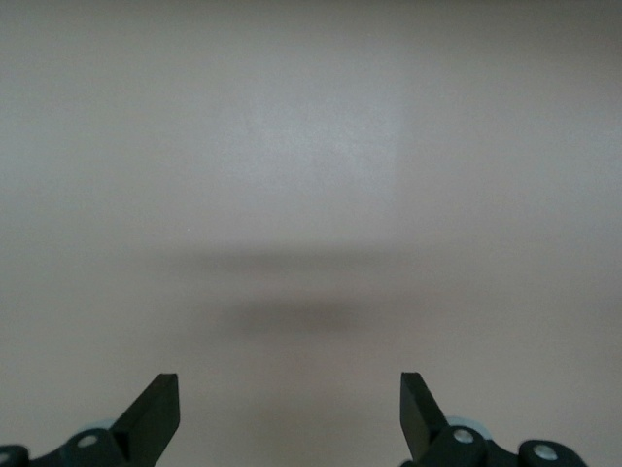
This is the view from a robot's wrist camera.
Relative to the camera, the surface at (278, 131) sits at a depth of 19.2 inches.
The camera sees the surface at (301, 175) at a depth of 19.5 inches.
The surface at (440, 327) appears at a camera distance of 20.6 inches.
